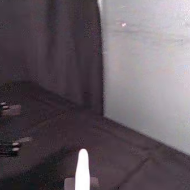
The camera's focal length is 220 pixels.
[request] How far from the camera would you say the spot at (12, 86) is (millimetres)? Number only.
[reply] 810
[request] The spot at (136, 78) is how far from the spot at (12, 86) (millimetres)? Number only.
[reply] 466
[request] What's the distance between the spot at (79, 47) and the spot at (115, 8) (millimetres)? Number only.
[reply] 194
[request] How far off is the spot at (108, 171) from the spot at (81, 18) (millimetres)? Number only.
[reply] 602
